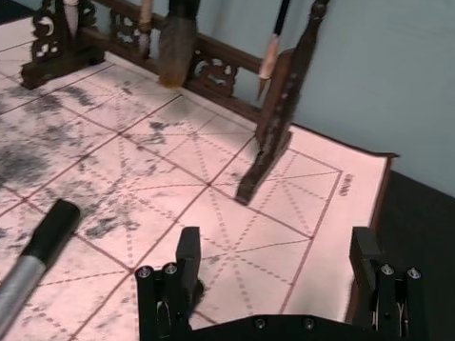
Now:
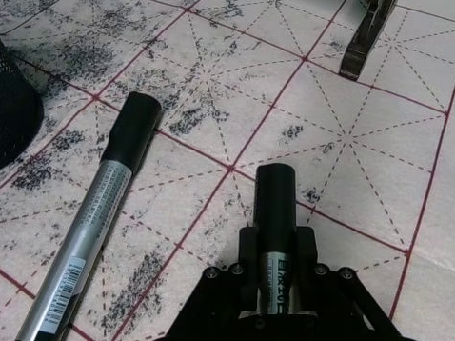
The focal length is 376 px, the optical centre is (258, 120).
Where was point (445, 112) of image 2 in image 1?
[310, 237]
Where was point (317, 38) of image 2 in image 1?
[222, 169]
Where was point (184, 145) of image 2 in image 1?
[95, 248]
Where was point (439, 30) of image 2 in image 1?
[316, 171]
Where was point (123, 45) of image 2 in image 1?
[59, 157]
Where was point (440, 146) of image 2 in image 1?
[302, 264]
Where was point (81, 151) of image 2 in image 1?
[1, 247]
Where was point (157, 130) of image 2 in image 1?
[74, 234]
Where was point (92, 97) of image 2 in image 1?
[22, 199]
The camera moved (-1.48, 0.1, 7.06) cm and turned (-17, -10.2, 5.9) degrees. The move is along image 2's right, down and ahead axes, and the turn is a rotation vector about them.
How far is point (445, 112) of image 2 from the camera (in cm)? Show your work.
Same point in image 1: (310, 237)
Lens distortion: small
Without the rotation = (310, 237) rotated by (17, 10.2, -5.9) degrees = (383, 115)
Shift in x = 383 − 445 = -62 px
Pixels from centre = 383 − 258 = 125 px
Depth = (focal length × move right − pixels from centre × move ahead) / shift = (376 × (-1.48) − 125 × 7.06) / (-62) = (-556.48 − 882.5) / (-62) = -1438.98 / (-62) = 23.2 cm
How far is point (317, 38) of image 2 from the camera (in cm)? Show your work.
Same point in image 1: (222, 169)
Lens distortion: small
Without the rotation = (222, 169) rotated by (17, 10.2, -5.9) degrees = (289, 56)
Shift in x = 289 − 317 = -28 px
Pixels from centre = 289 − 258 = 31 px
Depth = (focal length × move right − pixels from centre × move ahead) / shift = (376 × (-1.48) − 31 × 7.06) / (-28) = (-556.48 − 218.86) / (-28) = -775.34 / (-28) = 27.7 cm
